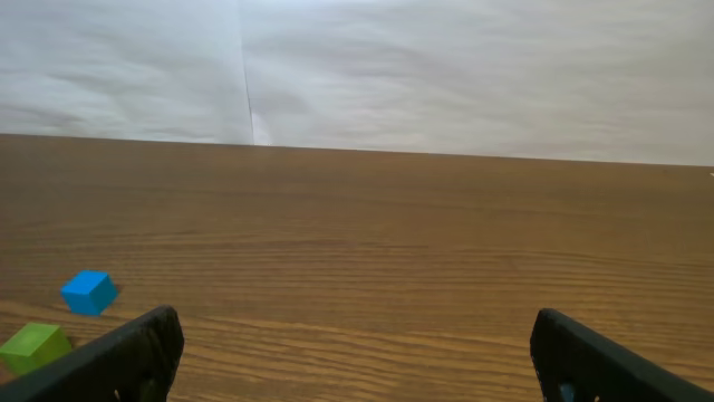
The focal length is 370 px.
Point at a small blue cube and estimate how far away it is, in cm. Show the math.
Location: (87, 290)
Endpoints: (75, 275), (103, 308)
Apparent span = sqrt((103 - 75)^2 + (308 - 275)^2) = 43 px
Real span ≈ 3.7 cm
Depth = focal length * real span / apparent span = 370 * 3.7 / 43 = 31.8 cm
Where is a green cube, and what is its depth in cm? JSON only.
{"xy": [38, 345], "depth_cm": 25.9}
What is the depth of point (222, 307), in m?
0.328
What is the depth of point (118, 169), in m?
0.565
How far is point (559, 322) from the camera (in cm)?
8.6
